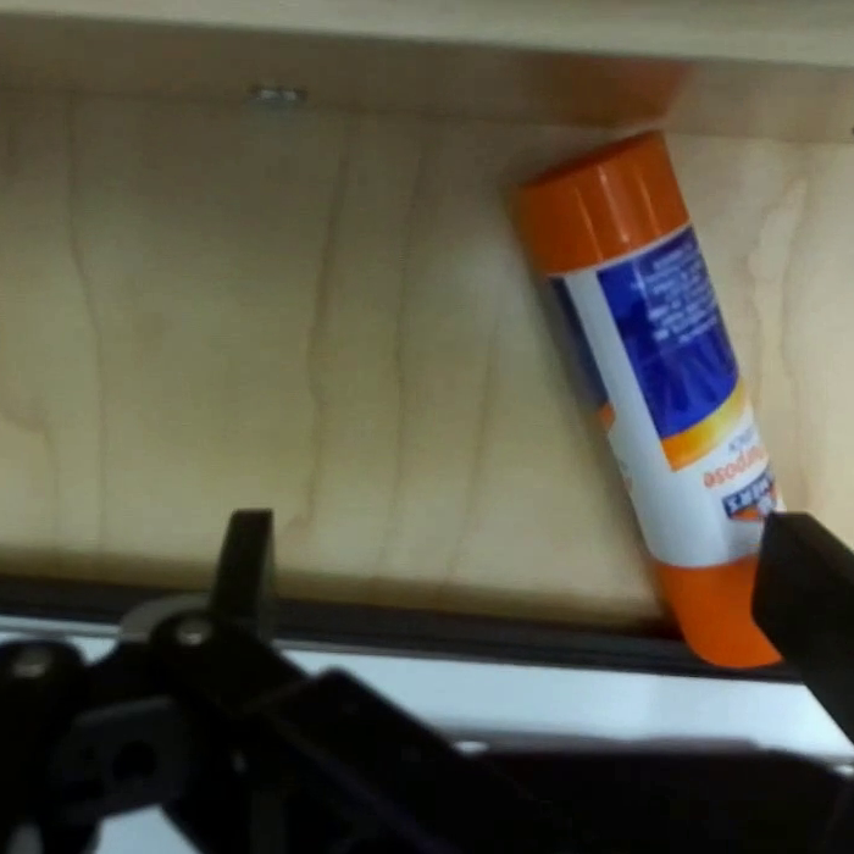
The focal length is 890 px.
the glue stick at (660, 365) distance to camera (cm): 16
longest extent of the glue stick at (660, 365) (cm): 11
